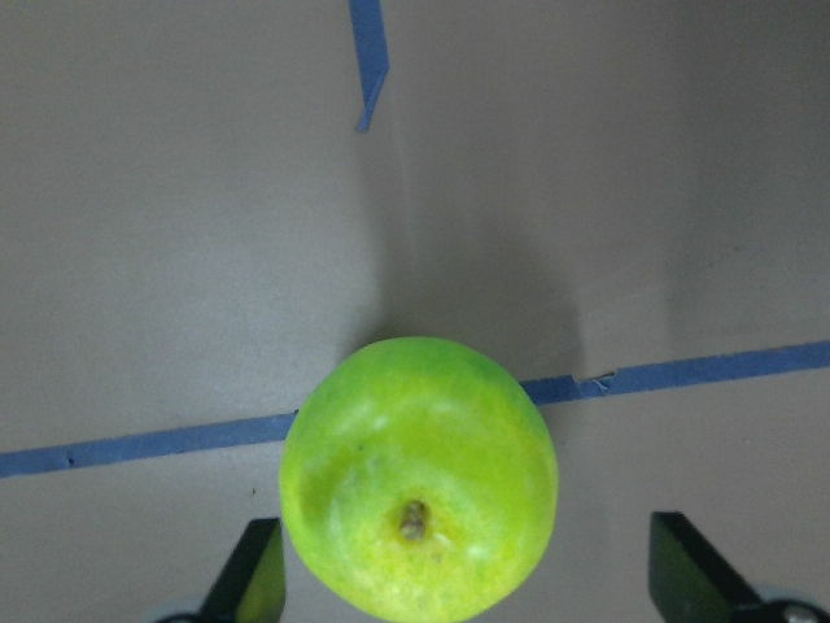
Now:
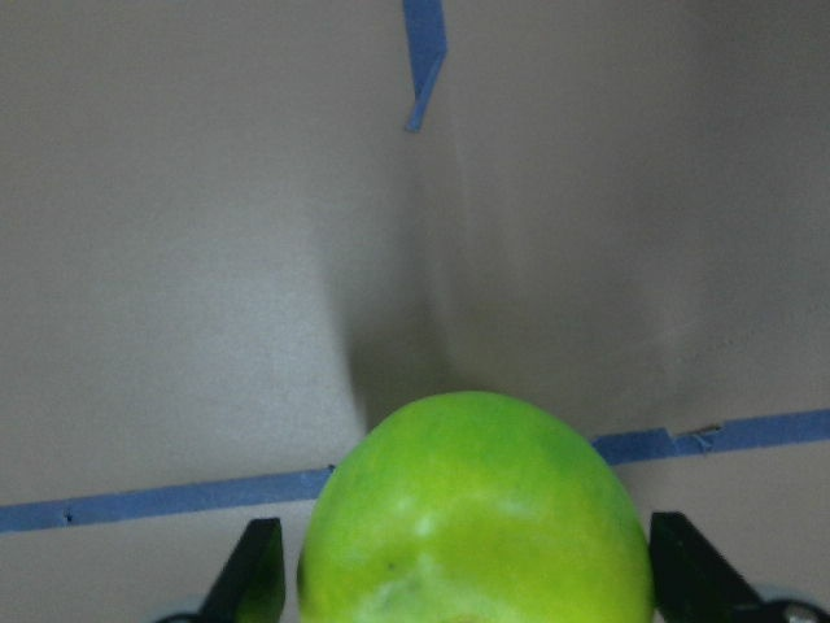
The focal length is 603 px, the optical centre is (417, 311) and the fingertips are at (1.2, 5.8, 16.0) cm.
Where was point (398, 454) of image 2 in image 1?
[362, 371]
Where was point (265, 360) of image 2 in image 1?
[241, 320]
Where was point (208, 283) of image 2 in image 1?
[193, 256]
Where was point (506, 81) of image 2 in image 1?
[436, 92]
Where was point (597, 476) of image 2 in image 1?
[513, 387]
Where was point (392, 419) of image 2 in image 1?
[354, 355]
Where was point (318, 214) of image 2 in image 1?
[285, 198]
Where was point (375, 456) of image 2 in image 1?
[344, 375]
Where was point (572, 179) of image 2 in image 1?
[491, 172]
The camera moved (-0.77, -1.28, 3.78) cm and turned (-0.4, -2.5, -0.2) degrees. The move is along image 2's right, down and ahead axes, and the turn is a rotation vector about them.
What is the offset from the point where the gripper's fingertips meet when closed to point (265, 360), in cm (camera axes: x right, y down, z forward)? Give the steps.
Same point in image 1: (241, 320)
Lens distortion: small
Without the rotation = (241, 320) rotated by (0.4, 2.5, 0.2) degrees = (269, 315)
Disparity in y = 315 - 360 = -45 px
Pixels from centre = 315 - 311 = 4 px
Depth = (focal length × move down - pixels from centre × move ahead) / disparity = (603 × (-1.28) - 4 × 3.78) / (-45) = (-771.84 - 15.12) / (-45) = -786.96 / (-45) = 17.5 cm
Right of the camera = (x - centre x) × depth / focal length = (265 - 417) × 17.5 / 603 = -4.4 cm
Down from the camera = (y - centre y) × depth / focal length = (360 - 311) × 17.5 / 603 = 1.4 cm
Offset = (right, down, depth) - fingertips = (-4.4, 1.4, 17.5) - (1.2, 5.8, 16.0) = (-5.6, -4.4, 1.5) cm
Between the fingers? no
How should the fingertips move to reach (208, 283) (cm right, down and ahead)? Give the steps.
Same point in image 1: (193, 256)
Lens distortion: small
Without the rotation = (193, 256) rotated by (0.4, 2.5, 0.2) degrees = (223, 252)
Disparity in y = 252 - 283 = -31 px
Pixels from centre = 252 - 311 = -59 px
Depth = (focal length × move down - pixels from centre × move ahead) / disparity = (603 × (-1.28) - (-59) × 3.78) / (-31) = (-771.84 - (-223.02)) / (-31) = -548.82 / (-31) = 17.7 cm
Right of the camera = (x - centre x) × depth / focal length = (208 - 417) × 17.7 / 603 = -6.1 cm
Down from the camera = (y - centre y) × depth / focal length = (283 - 311) × 17.7 / 603 = -0.8 cm
Offset = (right, down, depth) - fingertips = (-6.1, -0.8, 17.7) - (1.2, 5.8, 16.0) = (-7.3, -6.6, 1.7) cm
Between the fingers? no
